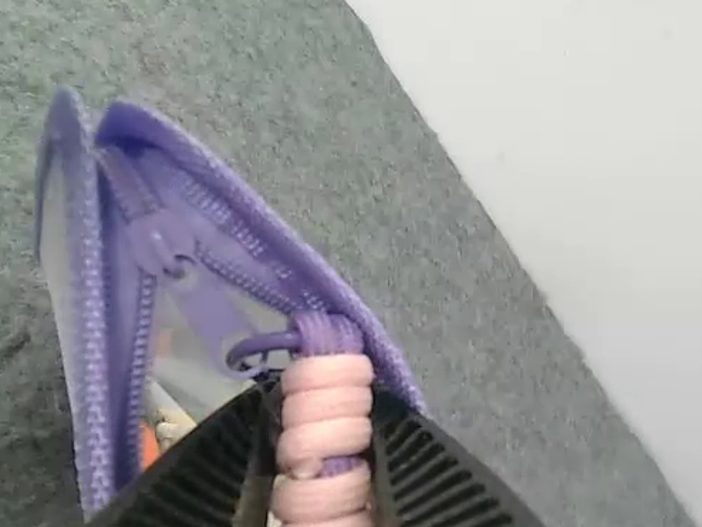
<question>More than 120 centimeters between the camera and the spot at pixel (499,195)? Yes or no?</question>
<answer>no</answer>
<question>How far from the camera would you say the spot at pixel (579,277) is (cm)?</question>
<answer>51.0 centimeters</answer>
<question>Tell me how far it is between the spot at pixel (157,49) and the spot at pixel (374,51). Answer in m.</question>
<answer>0.178 meters</answer>
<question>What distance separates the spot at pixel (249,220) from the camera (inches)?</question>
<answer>4.5 inches</answer>
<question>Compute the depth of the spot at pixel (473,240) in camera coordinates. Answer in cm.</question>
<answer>46.3 centimeters</answer>
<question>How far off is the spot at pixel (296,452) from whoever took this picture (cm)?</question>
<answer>10.3 centimeters</answer>
